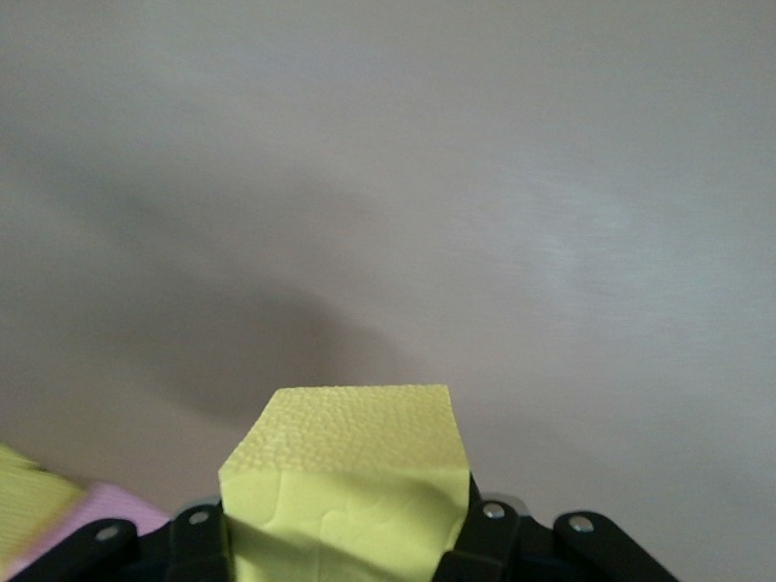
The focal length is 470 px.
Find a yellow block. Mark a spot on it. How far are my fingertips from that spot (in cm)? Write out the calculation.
Where the fingertips would meet: at (360, 463), depth ~ 16.4 cm
Yellow block: at (346, 484), depth ~ 10.5 cm
Forward = object depth - fingertip depth = 10.5 - 16.4 = -5.9 cm
Right of the fingertips ~ 0.1 cm
Down from the fingertips ~ -1.7 cm
Distance = sqrt(forward**2 + right**2 + down**2) = sqrt((-5.9)**2 + 0.1**2 + (-1.7)**2) = 6.1 cm
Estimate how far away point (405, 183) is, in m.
0.23
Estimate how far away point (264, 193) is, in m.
0.23
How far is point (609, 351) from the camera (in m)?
0.24
